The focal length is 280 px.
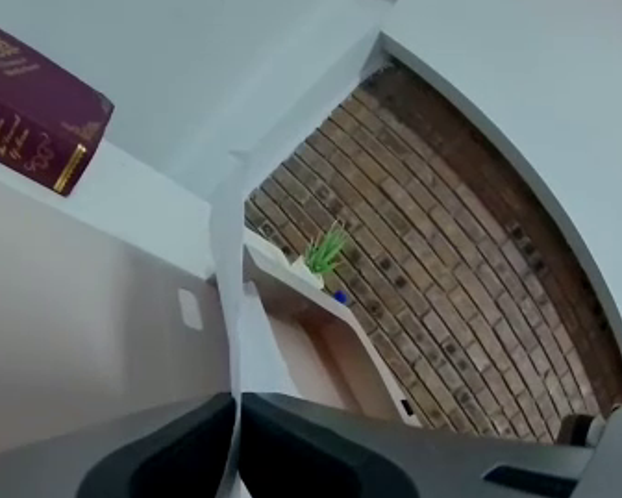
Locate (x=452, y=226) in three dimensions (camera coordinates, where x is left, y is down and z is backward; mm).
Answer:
(-458, -72, -906)

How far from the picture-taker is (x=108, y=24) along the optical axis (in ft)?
1.07

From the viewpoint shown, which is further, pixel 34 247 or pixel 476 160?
pixel 476 160

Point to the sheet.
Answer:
(228, 324)

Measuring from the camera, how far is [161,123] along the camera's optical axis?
0.59 metres

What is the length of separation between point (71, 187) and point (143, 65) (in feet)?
1.58

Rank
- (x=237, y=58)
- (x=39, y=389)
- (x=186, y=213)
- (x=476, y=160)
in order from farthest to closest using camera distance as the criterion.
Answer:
1. (x=476, y=160)
2. (x=237, y=58)
3. (x=186, y=213)
4. (x=39, y=389)

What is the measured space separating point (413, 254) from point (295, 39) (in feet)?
2.42

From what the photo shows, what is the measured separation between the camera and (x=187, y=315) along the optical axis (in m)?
0.19

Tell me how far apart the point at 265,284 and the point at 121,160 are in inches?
8.69

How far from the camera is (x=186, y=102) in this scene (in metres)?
0.61

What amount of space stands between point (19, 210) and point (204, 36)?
0.61 m

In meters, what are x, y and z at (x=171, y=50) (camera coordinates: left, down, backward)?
(0.270, -0.432, -0.473)

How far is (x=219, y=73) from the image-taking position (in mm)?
616

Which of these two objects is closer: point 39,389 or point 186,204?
point 39,389

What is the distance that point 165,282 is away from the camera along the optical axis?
191 mm

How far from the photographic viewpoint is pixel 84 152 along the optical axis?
0.461 feet

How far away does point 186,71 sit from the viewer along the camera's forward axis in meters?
0.54
